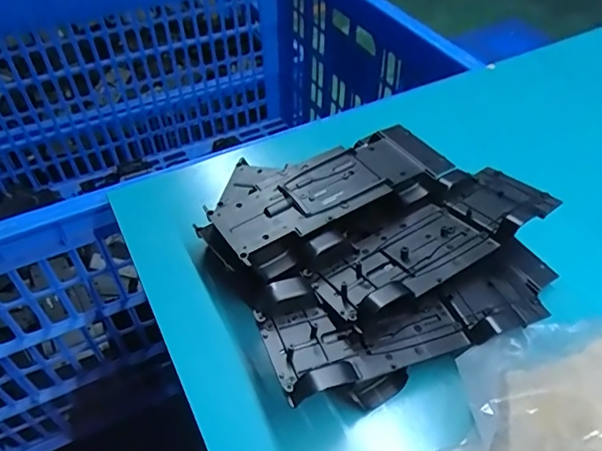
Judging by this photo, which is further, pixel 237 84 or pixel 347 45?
pixel 237 84

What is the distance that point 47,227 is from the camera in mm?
485

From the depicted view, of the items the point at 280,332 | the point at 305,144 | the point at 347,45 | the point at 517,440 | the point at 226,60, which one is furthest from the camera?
the point at 226,60

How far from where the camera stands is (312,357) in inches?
12.47

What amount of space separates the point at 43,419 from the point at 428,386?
0.571 m

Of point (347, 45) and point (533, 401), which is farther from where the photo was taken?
point (347, 45)

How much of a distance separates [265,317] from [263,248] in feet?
0.168

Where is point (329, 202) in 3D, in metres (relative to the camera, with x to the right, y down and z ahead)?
(0.021, -0.018, 0.376)

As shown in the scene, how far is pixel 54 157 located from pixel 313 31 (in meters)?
0.607

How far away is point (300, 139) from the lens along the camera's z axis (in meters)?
0.527

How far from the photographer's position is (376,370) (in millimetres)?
313

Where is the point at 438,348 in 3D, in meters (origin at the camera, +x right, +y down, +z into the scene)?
(0.090, 0.080, 0.328)

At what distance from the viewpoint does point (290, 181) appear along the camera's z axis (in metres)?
0.389

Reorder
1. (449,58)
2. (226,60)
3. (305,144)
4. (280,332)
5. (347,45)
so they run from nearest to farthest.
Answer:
(280,332) < (305,144) < (449,58) < (347,45) < (226,60)

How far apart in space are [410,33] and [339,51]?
0.241m

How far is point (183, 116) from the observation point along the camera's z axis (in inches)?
44.85

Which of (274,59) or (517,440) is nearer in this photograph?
(517,440)

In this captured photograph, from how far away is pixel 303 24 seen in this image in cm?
96.1

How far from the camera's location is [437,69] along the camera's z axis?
657 mm

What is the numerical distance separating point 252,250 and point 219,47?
31.25 inches

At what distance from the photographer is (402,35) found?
706mm

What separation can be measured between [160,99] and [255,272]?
81.9 cm

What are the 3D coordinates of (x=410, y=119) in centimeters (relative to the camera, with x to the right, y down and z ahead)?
(13.0, -12.6, 59.4)
